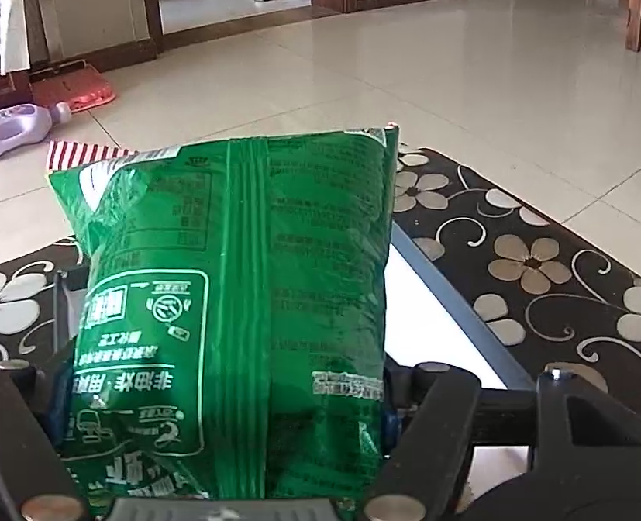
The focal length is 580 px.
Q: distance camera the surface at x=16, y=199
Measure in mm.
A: 1237
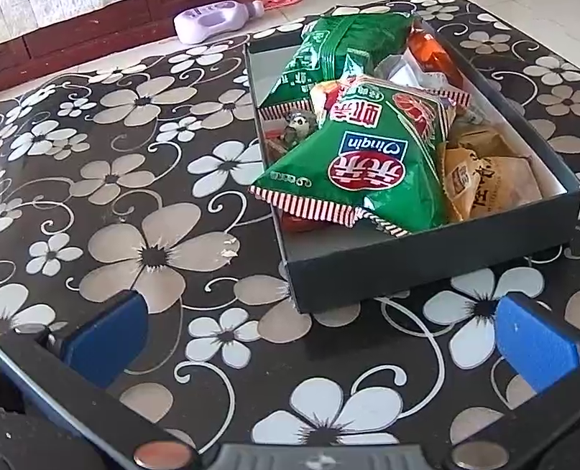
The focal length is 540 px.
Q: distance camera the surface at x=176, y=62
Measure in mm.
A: 585
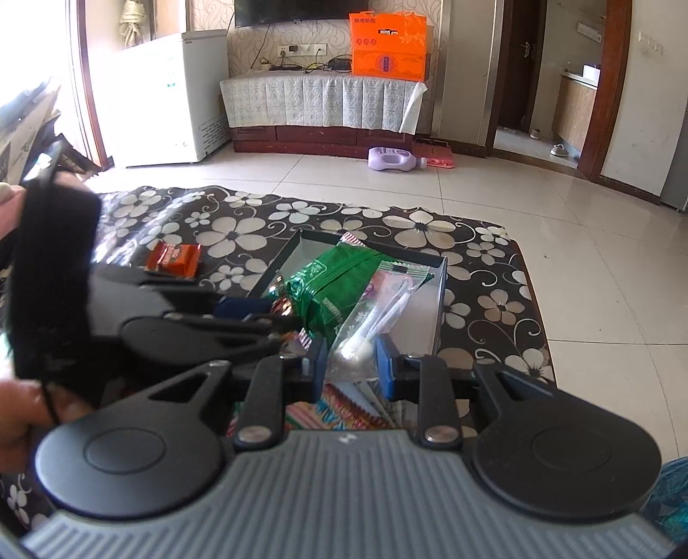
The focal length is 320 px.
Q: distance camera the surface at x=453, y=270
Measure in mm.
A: 379
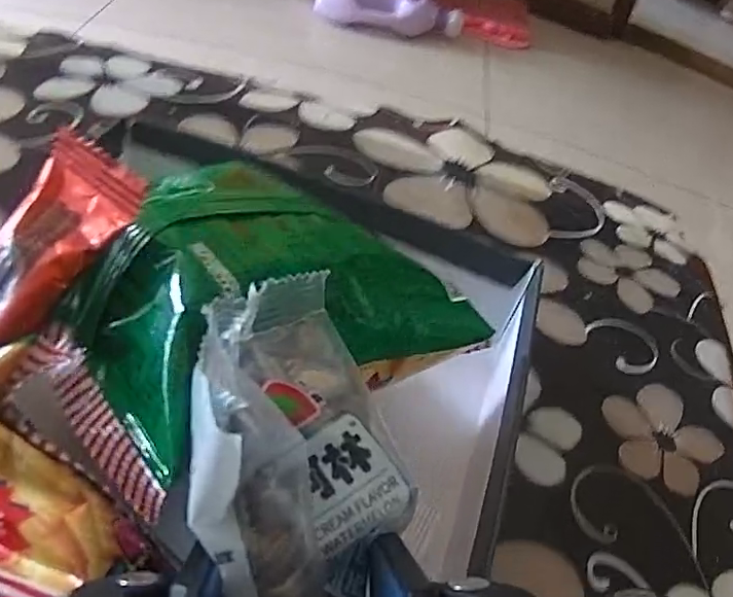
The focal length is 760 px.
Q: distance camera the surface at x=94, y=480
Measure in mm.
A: 135
